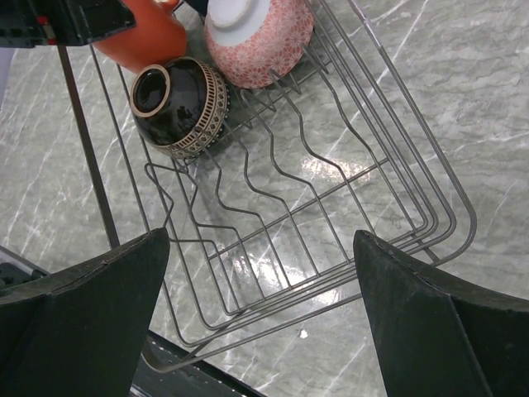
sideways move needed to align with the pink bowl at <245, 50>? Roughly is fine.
It comes to 2 centimetres left.

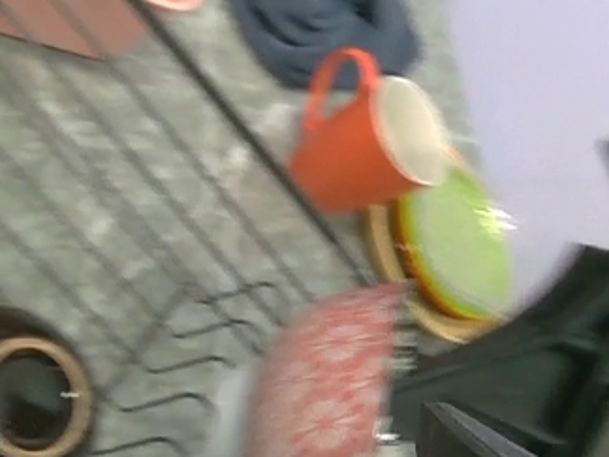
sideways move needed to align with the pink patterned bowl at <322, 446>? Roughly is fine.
It comes to 3 centimetres right.

